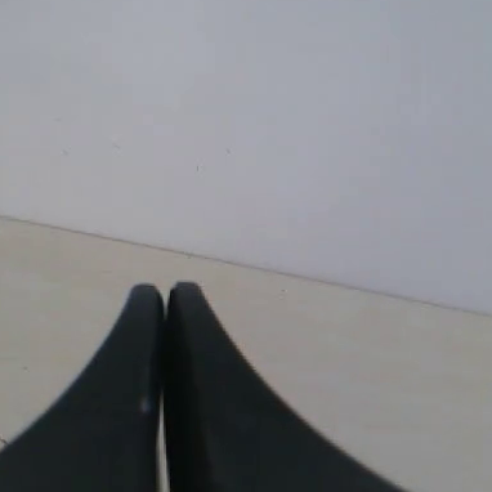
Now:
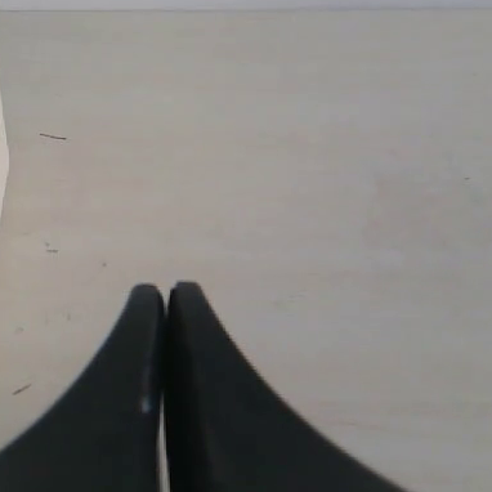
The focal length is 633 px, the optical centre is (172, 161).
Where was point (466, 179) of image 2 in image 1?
out of view
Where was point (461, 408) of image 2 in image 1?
out of view
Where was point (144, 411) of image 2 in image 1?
on the gripper
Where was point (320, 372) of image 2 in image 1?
out of view
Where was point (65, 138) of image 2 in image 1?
hidden
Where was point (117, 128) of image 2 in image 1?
hidden
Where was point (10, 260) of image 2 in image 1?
out of view
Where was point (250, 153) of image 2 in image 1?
out of view
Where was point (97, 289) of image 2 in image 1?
out of view
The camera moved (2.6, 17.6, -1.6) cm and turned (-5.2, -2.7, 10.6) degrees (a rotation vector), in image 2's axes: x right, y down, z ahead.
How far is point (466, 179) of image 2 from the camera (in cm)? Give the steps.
In image 1: out of view, so can't triangulate
Estimated depth ~ 42.0 cm
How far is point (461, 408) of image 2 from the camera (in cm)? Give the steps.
In image 1: out of view, so can't triangulate
Estimated depth ~ 28.8 cm
